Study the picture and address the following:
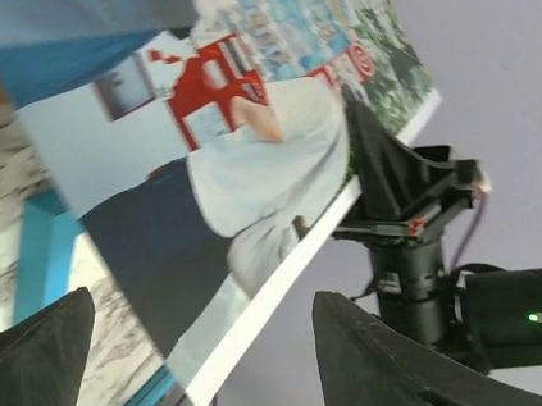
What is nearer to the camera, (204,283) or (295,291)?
(204,283)

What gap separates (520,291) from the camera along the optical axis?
378mm

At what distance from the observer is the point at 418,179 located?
38.2 centimetres

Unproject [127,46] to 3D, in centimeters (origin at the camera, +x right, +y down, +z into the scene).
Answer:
(-6.0, -6.6, 21.1)

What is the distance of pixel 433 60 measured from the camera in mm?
593

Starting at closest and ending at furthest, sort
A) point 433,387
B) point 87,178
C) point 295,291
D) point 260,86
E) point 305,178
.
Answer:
point 433,387 → point 87,178 → point 260,86 → point 305,178 → point 295,291

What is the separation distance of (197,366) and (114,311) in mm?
215

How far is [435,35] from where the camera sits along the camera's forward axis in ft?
1.921

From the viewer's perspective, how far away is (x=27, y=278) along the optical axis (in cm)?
25.5

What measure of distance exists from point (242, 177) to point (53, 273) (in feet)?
0.366

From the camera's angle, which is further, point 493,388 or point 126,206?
point 126,206

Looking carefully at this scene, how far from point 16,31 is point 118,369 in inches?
14.38

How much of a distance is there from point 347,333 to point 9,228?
0.195 meters

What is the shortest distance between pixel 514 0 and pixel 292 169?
1.316 feet

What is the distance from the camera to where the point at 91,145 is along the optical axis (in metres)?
0.189

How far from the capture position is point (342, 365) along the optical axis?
0.111m

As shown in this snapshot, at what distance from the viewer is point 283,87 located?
0.961 feet

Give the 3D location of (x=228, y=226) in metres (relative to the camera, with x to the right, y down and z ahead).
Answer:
(-0.020, 0.011, 0.240)

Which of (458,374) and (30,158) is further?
(30,158)

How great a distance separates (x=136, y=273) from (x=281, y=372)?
662mm

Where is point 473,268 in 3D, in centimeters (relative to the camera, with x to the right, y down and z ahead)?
(16.2, 5.3, 41.5)

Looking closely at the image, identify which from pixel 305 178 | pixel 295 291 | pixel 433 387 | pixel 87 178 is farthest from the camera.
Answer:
pixel 295 291

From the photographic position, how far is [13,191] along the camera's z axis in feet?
0.748
